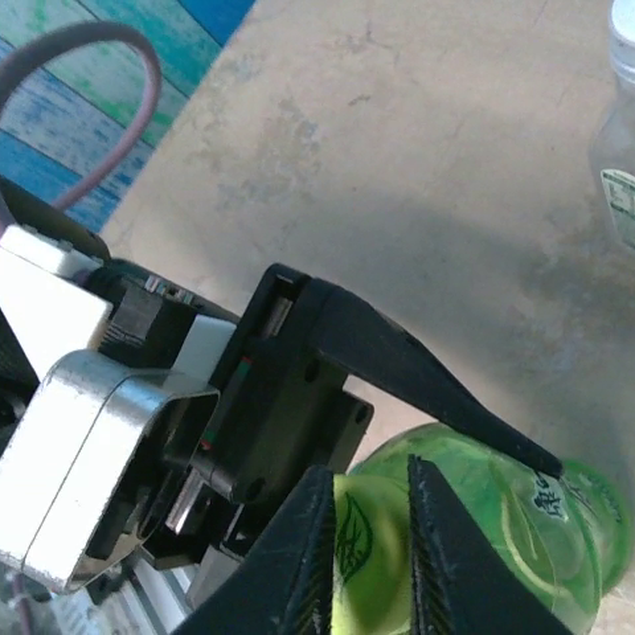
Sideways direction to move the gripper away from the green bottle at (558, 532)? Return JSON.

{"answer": "left"}

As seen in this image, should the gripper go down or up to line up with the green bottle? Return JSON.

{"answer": "down"}

